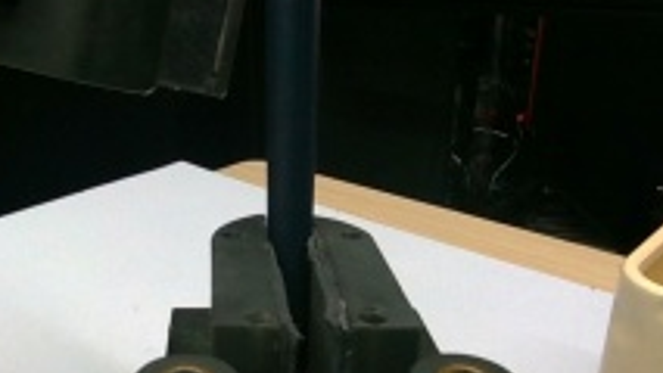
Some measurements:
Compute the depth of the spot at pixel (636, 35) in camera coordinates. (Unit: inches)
72.9
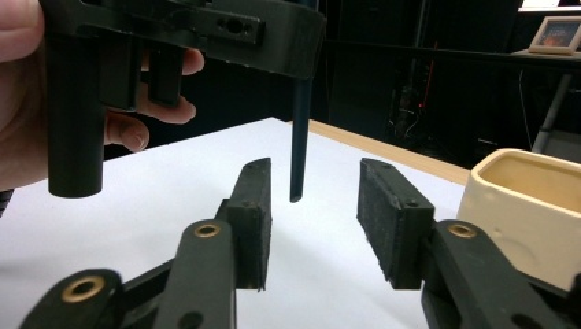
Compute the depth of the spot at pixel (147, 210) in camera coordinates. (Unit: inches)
14.2
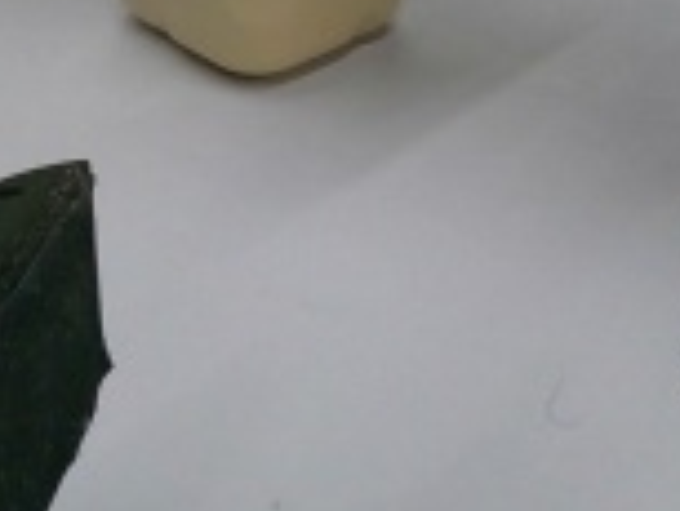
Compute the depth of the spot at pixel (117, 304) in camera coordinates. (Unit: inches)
9.3
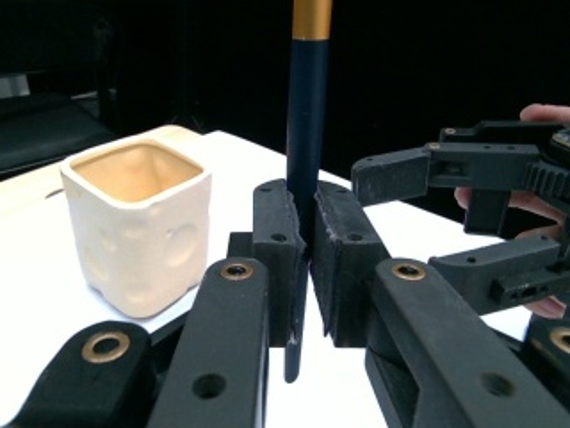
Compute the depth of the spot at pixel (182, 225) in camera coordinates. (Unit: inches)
10.5
